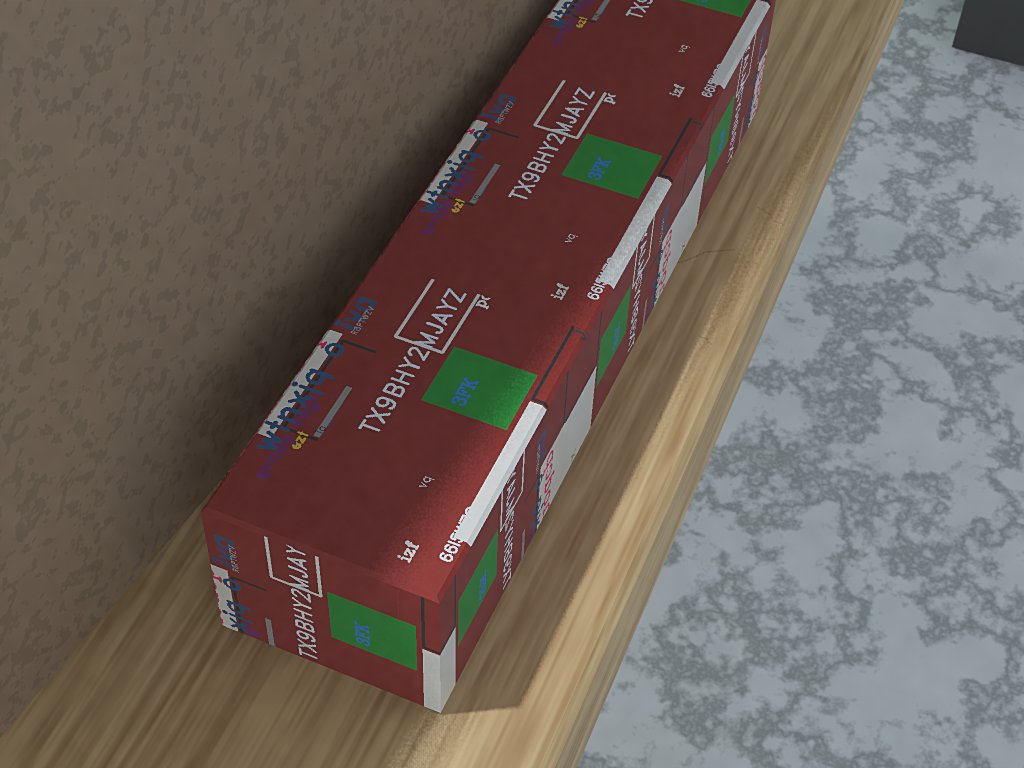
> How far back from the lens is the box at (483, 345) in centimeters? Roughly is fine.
30 cm
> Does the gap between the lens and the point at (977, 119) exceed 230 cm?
No
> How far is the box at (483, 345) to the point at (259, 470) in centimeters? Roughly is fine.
5 cm
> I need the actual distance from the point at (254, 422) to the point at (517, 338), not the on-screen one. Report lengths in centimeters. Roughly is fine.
6 cm
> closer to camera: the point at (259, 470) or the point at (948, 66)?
The point at (259, 470)
